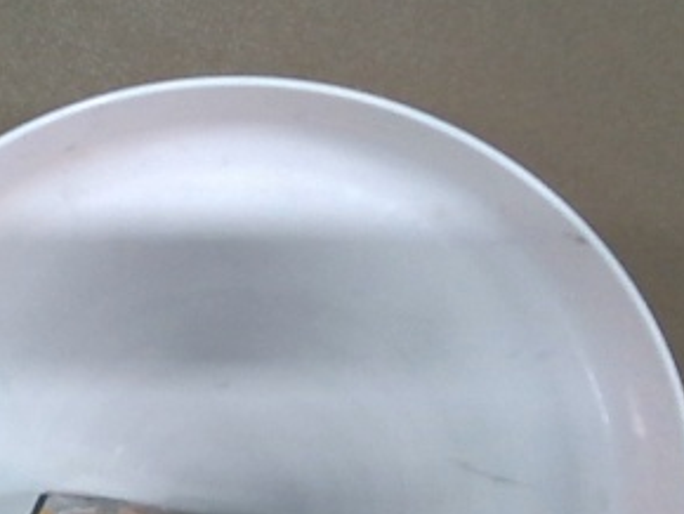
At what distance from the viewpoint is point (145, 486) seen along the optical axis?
0.617ft

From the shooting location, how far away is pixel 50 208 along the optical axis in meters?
0.175

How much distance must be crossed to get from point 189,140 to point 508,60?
6.6 cm

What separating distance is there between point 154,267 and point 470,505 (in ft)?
0.278

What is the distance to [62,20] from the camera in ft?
0.586

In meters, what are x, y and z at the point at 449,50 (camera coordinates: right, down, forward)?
(0.021, -0.041, 0.190)

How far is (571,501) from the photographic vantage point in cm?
19.8

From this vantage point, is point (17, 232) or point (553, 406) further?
point (553, 406)

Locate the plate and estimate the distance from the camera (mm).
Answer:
(244, 262), 185 mm

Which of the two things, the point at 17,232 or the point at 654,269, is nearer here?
the point at 17,232

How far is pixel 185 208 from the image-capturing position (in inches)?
7.12

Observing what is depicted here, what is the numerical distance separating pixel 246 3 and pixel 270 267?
0.052 meters

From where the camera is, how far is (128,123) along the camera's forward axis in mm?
169

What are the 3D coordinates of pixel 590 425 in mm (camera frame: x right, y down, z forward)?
(51, 35, 195)

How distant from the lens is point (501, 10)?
0.191m

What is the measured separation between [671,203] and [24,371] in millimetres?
138

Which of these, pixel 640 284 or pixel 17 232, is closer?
pixel 17 232

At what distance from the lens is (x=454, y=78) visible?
0.626ft
